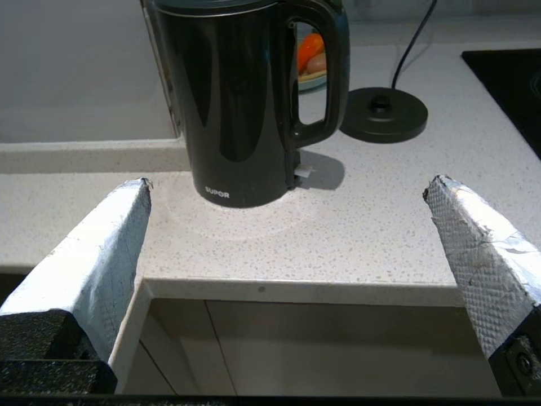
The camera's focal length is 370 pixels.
In this image, the depth of the point at (414, 305) is roughly 38.4cm.
The camera's distance to the point at (348, 164) comes out to 49.9cm.
The photo places the point at (531, 313) at a depth of 7.5cm.
The point at (510, 87) lies at roughly 61.2cm from the camera.
